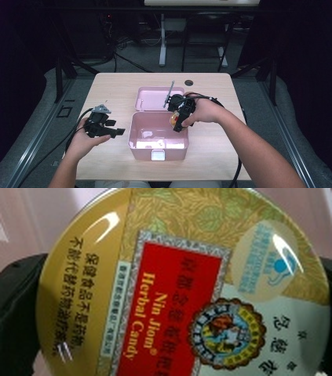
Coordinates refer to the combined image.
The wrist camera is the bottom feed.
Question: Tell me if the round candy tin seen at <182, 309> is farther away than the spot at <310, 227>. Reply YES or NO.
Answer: NO.

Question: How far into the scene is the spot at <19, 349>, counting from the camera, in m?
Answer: Roughly 0.072 m.

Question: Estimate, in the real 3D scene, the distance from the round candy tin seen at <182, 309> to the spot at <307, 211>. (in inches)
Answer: Roughly 4.0 in.

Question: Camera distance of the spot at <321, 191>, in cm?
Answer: Roughly 13.5 cm.

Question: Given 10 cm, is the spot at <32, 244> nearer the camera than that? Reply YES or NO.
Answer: NO.

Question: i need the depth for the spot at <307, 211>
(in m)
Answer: Roughly 0.150 m.

